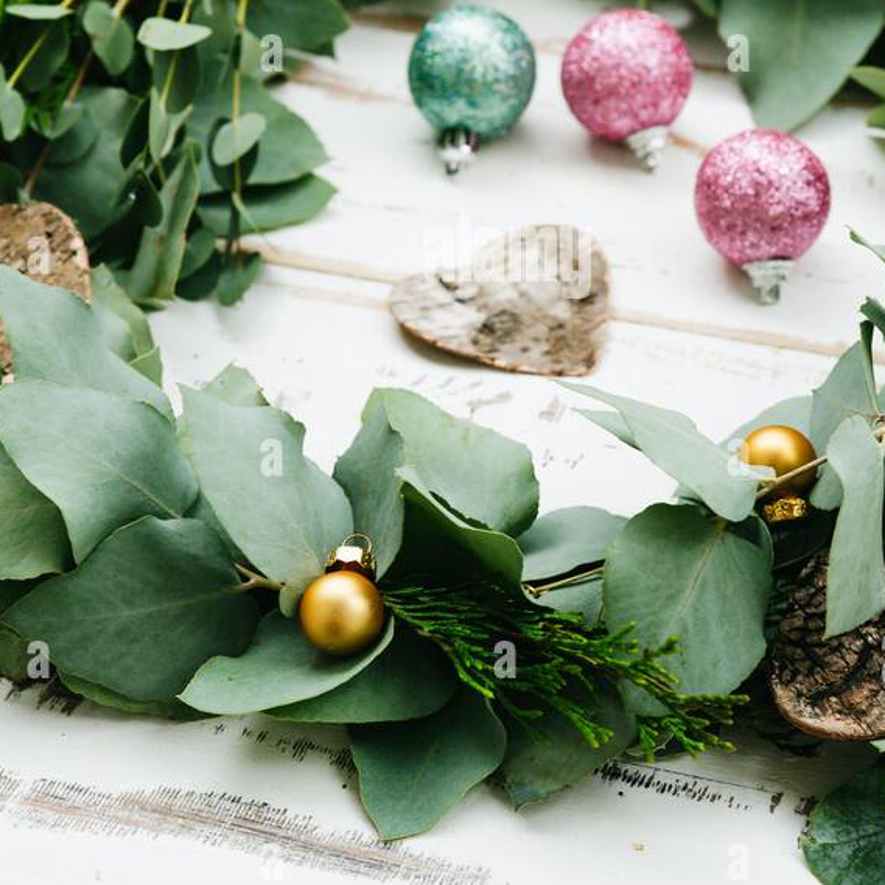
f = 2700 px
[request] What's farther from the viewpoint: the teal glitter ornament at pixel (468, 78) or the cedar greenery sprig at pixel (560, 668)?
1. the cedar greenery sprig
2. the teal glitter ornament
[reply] 2.
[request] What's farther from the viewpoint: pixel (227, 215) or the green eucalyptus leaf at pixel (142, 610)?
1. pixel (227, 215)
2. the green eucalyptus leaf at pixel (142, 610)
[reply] 1.
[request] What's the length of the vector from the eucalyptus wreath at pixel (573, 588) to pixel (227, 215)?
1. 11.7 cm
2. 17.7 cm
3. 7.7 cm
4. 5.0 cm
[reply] 2.
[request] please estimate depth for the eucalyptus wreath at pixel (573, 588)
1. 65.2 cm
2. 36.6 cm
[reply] 1.
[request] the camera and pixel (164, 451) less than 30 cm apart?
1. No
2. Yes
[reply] 1.
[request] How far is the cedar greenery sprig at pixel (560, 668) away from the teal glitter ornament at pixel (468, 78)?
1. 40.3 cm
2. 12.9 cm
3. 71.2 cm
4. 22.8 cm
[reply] 4.
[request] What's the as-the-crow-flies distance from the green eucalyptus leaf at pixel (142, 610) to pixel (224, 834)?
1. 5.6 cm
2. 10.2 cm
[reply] 1.
